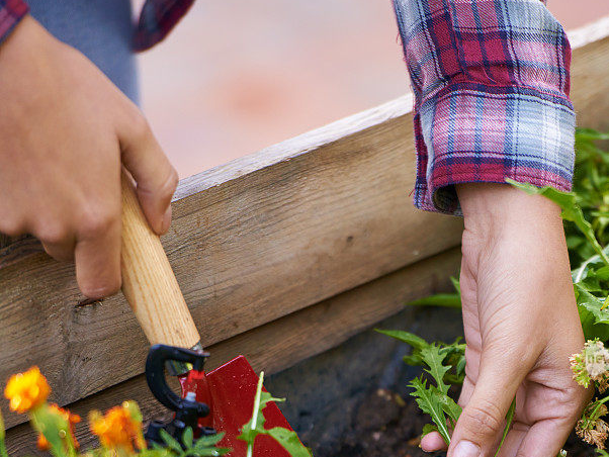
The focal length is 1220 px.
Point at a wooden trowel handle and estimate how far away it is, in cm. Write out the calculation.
Position in the image: (151, 278)
Opposite edges: (122, 173), (181, 347)
Size in pixels = sqrt((181 - 122)^2 + (347 - 173)^2) = 184 px
Real size: about 8.4 cm
Distance from the camera = focal length * real size / size in pixels = 1220 * 8.4 / 184 = 55.7 cm
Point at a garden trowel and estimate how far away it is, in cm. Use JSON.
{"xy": [209, 385], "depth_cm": 59.0}
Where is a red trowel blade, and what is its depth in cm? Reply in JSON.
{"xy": [266, 451], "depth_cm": 60.0}
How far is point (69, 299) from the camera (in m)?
0.621
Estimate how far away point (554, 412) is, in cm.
60.5
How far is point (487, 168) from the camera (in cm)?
61.7
